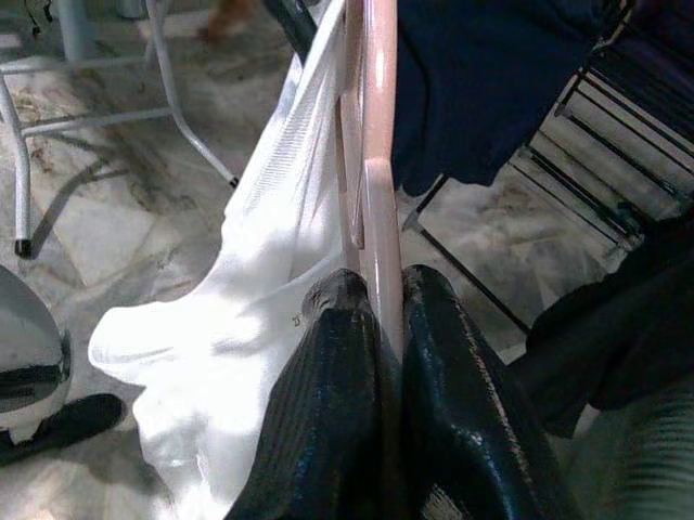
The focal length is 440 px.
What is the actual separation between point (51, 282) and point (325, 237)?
89.0 centimetres

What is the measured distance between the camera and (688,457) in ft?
1.89

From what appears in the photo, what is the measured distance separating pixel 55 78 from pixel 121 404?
917 mm

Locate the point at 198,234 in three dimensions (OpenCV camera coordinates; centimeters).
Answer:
(-33.8, -4.1, 100.4)

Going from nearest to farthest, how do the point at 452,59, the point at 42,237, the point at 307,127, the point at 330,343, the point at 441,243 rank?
the point at 330,343, the point at 307,127, the point at 452,59, the point at 42,237, the point at 441,243

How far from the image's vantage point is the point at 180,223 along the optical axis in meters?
1.01

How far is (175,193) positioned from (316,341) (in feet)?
3.54

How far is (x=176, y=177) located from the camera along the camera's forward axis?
3.546 ft

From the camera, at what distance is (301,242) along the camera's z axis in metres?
0.17

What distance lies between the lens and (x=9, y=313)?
1.251ft

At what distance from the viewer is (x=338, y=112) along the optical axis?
146 millimetres

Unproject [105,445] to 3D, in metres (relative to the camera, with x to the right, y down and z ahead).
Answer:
(-0.399, 0.321, 0.722)

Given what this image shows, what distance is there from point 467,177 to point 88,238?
2.559ft

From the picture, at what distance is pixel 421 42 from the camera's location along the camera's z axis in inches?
21.00

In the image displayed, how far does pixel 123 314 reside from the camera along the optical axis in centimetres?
28.9

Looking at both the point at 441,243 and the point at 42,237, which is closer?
the point at 42,237

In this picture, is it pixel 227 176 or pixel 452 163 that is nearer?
pixel 452 163

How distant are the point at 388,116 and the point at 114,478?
820 mm

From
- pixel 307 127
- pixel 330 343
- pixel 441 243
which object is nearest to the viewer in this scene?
pixel 330 343

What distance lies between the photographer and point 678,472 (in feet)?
1.85

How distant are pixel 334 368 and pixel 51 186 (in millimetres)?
1132

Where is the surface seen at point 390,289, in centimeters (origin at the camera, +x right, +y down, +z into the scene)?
(0.7, 0.6, 7.4)
